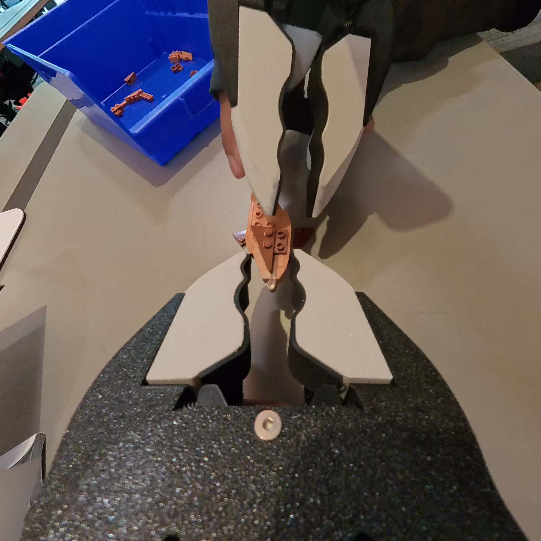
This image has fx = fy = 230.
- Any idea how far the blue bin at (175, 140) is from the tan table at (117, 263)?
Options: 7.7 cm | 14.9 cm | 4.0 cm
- 14.9 cm
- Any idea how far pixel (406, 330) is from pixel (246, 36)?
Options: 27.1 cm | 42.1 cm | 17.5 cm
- 17.5 cm
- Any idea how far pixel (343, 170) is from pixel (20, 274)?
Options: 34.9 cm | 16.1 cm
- 34.9 cm
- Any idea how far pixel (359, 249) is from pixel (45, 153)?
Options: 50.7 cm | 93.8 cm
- 50.7 cm
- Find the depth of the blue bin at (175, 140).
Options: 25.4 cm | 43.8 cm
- 25.4 cm
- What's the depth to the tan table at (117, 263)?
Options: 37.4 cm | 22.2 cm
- 22.2 cm
